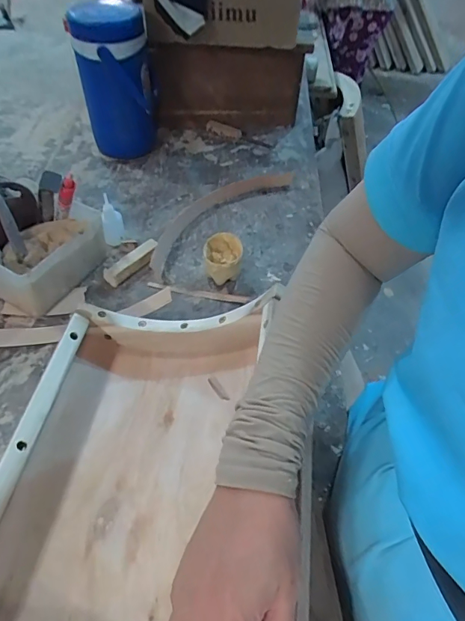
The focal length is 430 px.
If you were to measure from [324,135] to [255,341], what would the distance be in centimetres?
117.0

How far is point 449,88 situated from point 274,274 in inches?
16.66

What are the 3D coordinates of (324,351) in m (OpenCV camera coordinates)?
(0.070, 0.031, 0.329)

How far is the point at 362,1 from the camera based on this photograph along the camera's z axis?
1.569 metres

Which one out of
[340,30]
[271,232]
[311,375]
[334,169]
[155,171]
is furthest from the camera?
[340,30]

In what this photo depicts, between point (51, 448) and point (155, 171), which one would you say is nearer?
point (51, 448)

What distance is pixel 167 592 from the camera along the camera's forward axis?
1.208 ft

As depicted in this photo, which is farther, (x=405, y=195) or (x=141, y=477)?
(x=141, y=477)

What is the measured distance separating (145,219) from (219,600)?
1.979 ft

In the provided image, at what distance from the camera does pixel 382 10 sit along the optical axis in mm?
1616

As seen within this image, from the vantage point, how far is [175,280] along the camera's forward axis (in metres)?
0.646

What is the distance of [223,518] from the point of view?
0.277 metres

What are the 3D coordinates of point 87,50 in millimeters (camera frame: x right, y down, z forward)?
(-239, -427, 709)

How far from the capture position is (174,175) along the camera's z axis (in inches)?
32.53

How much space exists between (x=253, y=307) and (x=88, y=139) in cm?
63.9

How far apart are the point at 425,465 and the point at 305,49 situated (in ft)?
2.657

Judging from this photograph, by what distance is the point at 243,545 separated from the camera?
0.259 meters

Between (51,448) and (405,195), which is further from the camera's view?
(51,448)

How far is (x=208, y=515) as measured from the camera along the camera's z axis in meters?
0.293

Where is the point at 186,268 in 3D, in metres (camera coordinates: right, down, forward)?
(-0.071, -0.065, 0.663)

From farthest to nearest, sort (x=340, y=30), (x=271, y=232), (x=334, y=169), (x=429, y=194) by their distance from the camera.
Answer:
(x=340, y=30), (x=334, y=169), (x=271, y=232), (x=429, y=194)

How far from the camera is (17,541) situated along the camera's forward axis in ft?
1.300

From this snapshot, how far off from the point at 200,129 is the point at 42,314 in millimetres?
569
